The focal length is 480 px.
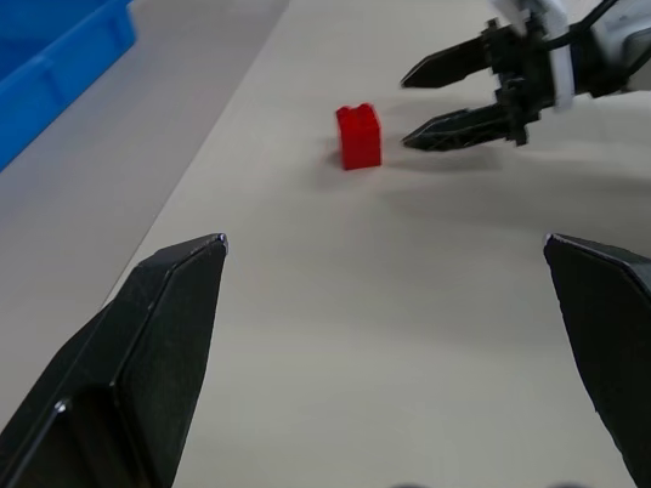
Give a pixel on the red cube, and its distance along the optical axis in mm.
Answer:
(360, 135), 344 mm

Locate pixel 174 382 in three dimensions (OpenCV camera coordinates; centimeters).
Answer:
(-2.3, 2.1, 7.4)

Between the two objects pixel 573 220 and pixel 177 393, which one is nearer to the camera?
pixel 177 393

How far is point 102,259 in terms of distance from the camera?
1.100 ft

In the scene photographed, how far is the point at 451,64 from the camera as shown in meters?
0.369

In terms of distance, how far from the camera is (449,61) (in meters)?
0.367

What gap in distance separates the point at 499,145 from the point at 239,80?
10.86 inches

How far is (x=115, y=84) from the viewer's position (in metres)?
0.524

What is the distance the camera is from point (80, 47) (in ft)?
1.605

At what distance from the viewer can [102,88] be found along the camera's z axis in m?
0.520

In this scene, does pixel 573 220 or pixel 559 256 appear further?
pixel 573 220

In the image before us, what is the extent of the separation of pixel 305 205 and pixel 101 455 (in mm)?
291

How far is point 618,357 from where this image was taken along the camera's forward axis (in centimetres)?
7.5

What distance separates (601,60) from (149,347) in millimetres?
316

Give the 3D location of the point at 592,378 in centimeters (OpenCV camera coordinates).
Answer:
(4.7, 2.4, 8.3)

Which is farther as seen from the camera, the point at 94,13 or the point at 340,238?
the point at 94,13

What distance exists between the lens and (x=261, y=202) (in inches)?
14.05

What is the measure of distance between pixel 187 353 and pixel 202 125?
39.4cm
